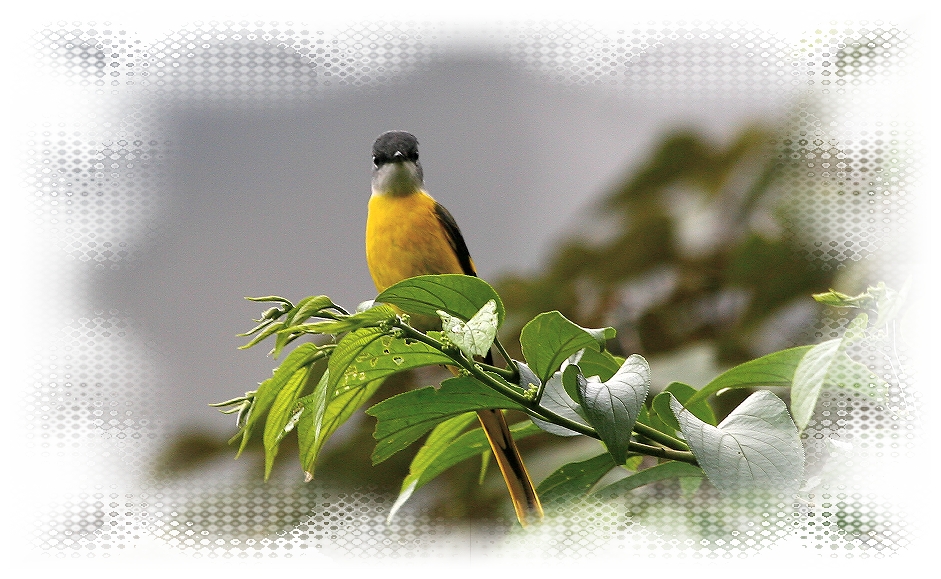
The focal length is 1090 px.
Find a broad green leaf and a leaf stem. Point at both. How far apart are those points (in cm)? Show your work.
Broad green leaf: pixel (428, 412), depth ≈ 47.5 cm
Leaf stem: pixel (546, 412), depth ≈ 45.9 cm
Difference across the image ≈ 5.0 cm
Depth difference = 47.5 − 45.9 = 1.6 cm
Straight-line distance = √(difference across the image² + depth difference²) = √(5.0² + 1.6²) = 5.2 cm
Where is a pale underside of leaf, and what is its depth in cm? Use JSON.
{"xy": [747, 445], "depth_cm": 44.4}
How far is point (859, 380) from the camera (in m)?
0.47
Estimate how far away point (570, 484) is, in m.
0.50
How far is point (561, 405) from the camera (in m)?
0.47
